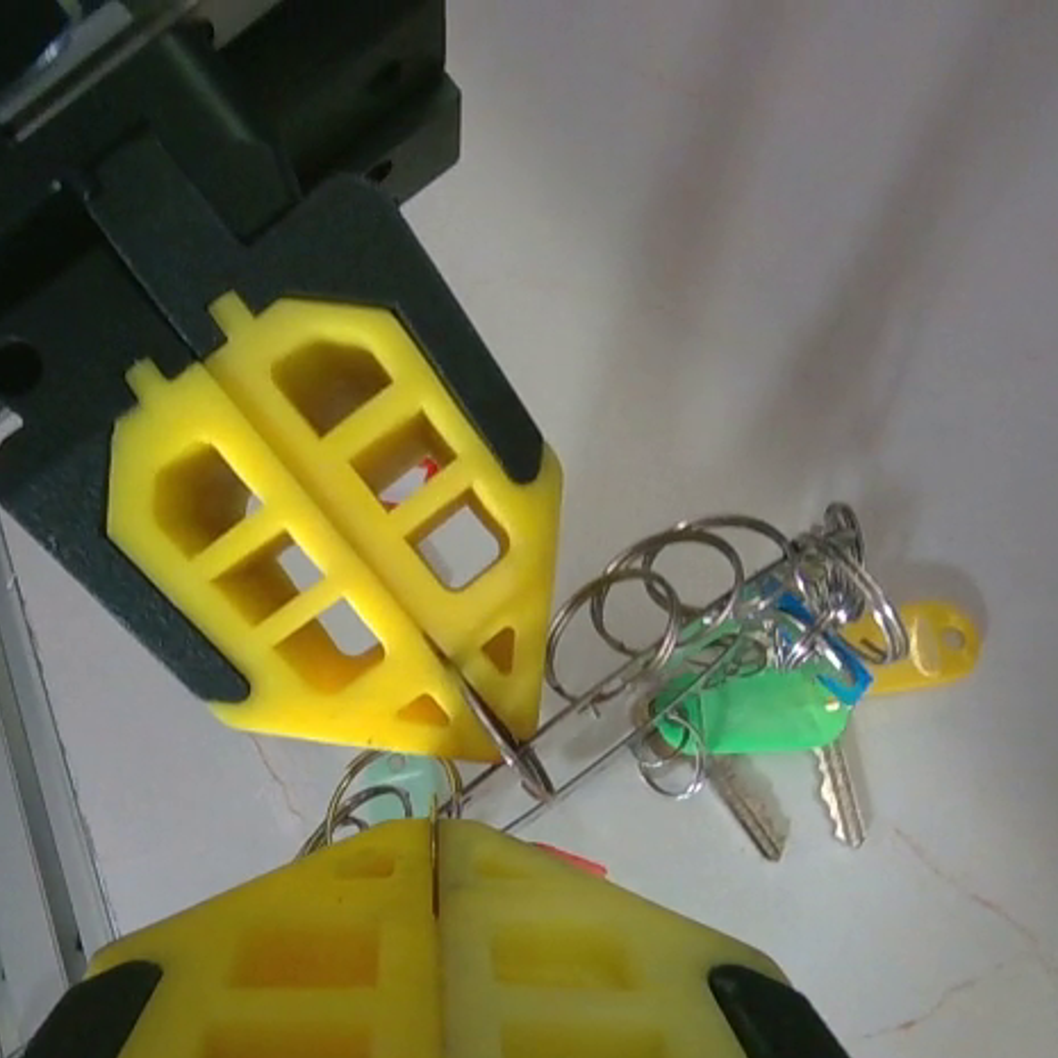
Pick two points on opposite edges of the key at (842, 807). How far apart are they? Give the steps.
Actual size ≈ 2.5 cm
Endpoints: (825, 748), (854, 846)
Size in pixels = sqrt((854 - 825)^2 + (846 - 748)^2) = 102 px
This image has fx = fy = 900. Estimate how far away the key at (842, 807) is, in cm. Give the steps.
Distance = focal length * actual size / size in pixels = 900 * 2.5 / 102 = 22.1 cm
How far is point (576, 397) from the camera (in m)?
0.291
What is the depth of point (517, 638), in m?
0.110
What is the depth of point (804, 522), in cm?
25.6
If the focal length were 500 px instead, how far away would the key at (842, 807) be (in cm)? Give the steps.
Distance = focal length * actual size / size in pixels = 500 * 2.5 / 102 = 12.3 cm
